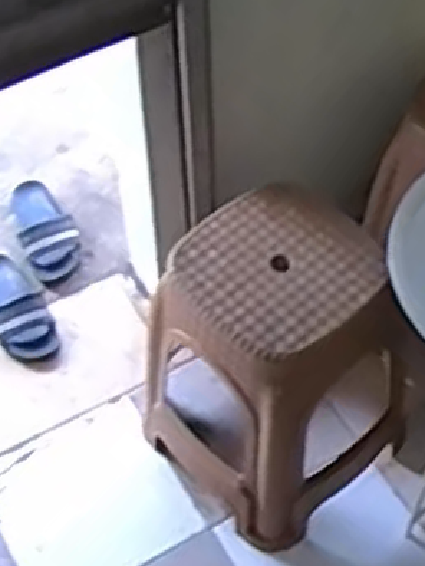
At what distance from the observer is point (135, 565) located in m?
1.583

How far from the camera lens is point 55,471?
1697mm

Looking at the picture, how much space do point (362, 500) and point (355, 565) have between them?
10.1 centimetres

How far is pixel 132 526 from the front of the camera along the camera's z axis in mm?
1616

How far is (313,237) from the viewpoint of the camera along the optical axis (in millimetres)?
1414

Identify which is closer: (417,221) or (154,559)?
(417,221)

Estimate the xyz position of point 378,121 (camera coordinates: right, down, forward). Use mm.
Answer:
(285, -277, 1682)

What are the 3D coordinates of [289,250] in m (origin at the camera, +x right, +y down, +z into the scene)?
(0.109, -0.046, 1.396)

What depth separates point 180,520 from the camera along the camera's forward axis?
63.50 inches

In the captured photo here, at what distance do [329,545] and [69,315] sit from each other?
642 millimetres

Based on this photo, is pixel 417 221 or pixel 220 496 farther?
pixel 220 496

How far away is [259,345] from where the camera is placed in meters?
1.318

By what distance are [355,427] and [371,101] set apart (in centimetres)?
54.4

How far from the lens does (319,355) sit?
1.315 metres

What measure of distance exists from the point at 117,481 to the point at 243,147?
0.597 meters

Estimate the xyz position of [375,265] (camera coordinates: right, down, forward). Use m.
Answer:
(0.228, -0.025, 1.374)

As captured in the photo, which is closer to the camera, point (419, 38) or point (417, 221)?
point (417, 221)

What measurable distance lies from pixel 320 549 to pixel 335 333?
45.4cm

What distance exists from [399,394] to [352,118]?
0.469 m

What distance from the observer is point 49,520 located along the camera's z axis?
164.1cm

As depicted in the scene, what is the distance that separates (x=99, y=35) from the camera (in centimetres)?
127.2
